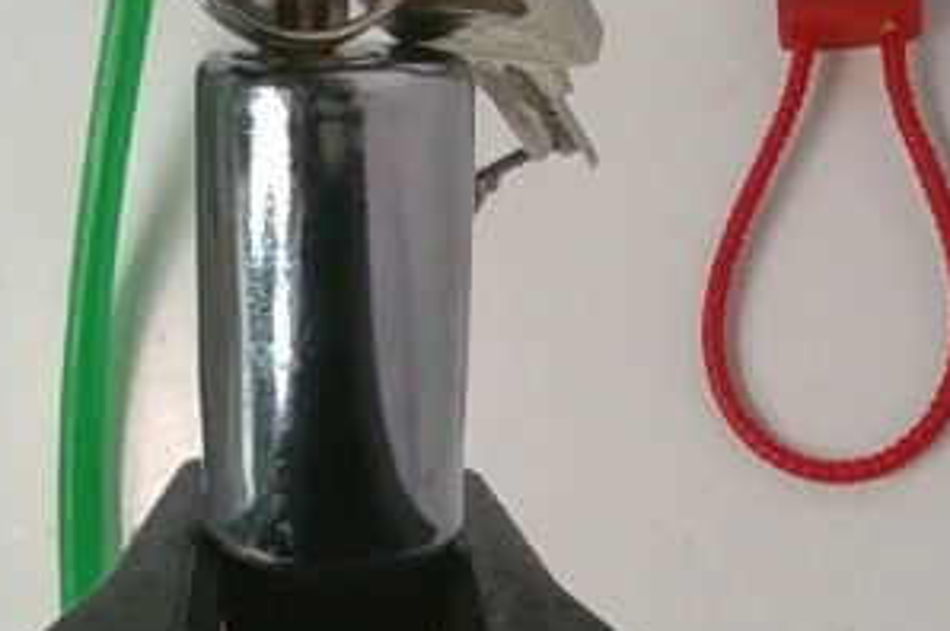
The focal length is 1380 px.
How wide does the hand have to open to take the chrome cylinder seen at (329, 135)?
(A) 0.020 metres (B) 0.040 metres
A
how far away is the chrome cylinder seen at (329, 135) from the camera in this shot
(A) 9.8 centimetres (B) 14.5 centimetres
A
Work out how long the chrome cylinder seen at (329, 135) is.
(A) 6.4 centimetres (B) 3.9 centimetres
B
